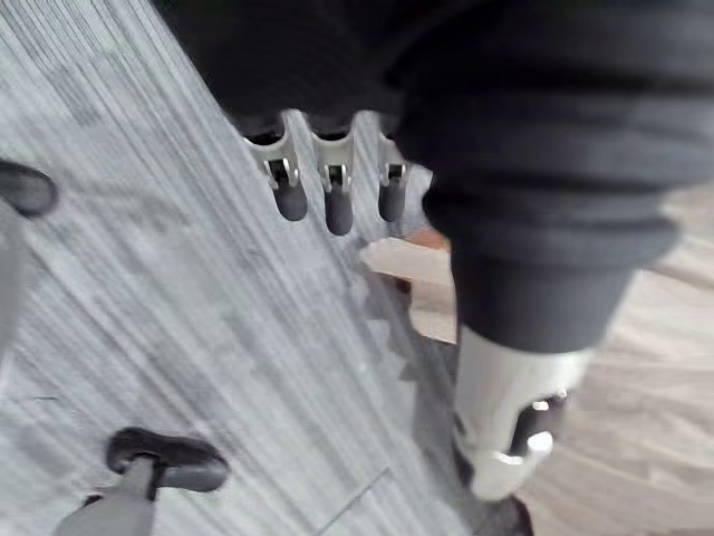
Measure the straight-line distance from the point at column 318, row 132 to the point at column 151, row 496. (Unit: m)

0.546

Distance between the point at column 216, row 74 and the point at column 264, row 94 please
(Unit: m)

0.010

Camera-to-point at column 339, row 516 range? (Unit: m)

0.741

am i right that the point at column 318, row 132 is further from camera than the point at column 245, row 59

yes

